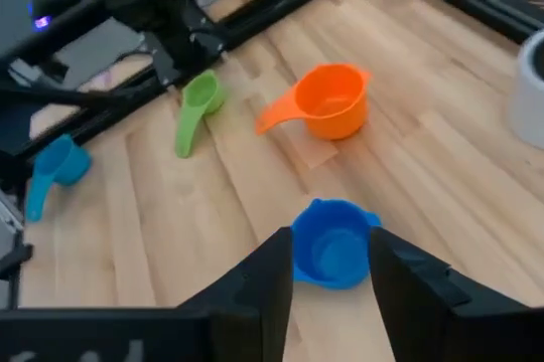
to get to the green measuring cup, which way does the gripper go and how far on each axis
[cm] Round it. 16 centimeters to the left, 1 centimeter up, 42 centimeters forward
